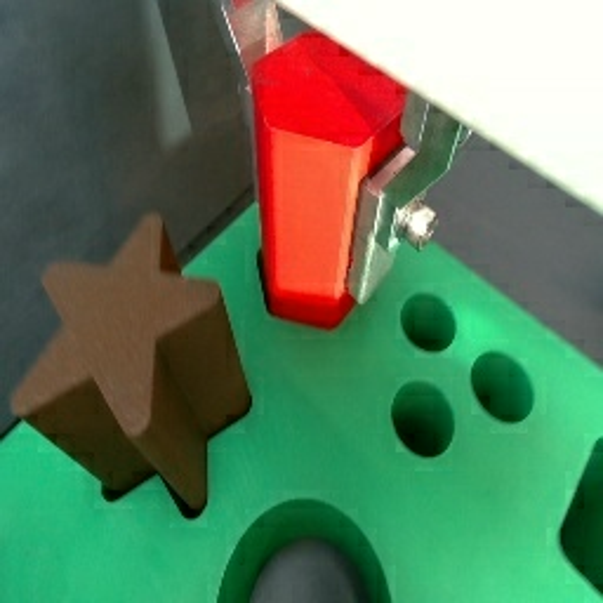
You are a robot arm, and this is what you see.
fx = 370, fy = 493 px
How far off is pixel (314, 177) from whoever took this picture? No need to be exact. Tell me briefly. The camera is 12 cm from pixel (314, 177).
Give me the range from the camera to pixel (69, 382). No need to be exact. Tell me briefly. That's 9 cm.
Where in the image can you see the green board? (469, 295)
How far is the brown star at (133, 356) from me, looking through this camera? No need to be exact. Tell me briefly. The brown star at (133, 356) sits about 10 cm away.
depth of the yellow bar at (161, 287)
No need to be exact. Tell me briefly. I can't find the yellow bar in this picture.
